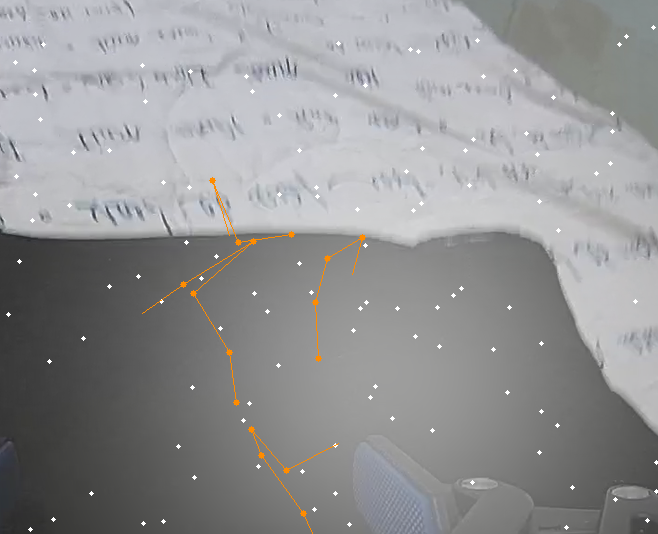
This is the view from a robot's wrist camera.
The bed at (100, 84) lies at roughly 36.8 cm from the camera.
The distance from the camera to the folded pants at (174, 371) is 19.2 cm.
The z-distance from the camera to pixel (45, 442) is 16.4 cm.
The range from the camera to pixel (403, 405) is 20.6 cm.
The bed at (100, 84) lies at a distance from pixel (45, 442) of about 25.9 cm.
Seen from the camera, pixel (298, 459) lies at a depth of 17.9 cm.
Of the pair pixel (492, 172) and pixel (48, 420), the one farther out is pixel (492, 172).
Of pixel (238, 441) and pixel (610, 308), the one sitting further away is pixel (610, 308).
